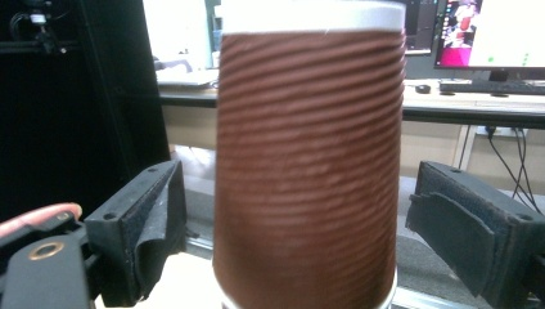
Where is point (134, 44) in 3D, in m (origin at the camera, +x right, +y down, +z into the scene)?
(-0.575, -0.459, 1.161)

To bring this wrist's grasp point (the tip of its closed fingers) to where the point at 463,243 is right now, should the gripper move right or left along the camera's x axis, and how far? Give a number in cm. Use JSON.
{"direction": "right", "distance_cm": 4.0}

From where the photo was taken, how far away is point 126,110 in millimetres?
1311

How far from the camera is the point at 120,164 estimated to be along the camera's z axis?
1.361 meters

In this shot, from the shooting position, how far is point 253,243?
0.080m

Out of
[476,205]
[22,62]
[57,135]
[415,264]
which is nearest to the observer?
[476,205]

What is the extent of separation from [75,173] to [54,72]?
1.429ft

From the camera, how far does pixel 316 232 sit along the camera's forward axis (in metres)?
0.074

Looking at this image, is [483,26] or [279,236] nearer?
[279,236]

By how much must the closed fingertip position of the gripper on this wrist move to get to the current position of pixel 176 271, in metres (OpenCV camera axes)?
(-0.181, 0.204, 0.392)

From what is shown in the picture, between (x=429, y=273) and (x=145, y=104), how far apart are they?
1.494 meters

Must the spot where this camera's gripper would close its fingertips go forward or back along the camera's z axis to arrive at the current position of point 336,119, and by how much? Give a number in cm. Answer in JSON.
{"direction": "back", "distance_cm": 3.2}

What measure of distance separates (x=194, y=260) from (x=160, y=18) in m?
1.883

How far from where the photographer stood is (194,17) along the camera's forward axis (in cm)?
207.7

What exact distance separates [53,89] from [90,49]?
8.59 inches

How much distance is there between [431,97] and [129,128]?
4.621 ft

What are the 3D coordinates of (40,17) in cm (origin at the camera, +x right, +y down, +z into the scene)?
(-82.2, -48.6, 98.6)

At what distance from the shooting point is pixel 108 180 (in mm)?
1401

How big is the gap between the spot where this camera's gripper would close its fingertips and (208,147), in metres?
1.710

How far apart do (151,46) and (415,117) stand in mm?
1048

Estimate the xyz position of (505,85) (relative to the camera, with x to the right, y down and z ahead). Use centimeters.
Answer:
(110.7, -32.6, 131.3)

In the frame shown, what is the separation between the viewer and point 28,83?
104.9cm

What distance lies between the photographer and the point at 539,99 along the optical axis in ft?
3.706

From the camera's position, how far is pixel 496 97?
1.185 meters

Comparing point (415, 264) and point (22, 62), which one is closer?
point (22, 62)

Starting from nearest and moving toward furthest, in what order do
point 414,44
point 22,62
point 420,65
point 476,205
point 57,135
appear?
point 476,205 → point 22,62 → point 57,135 → point 414,44 → point 420,65

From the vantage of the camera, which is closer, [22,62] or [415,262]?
[22,62]
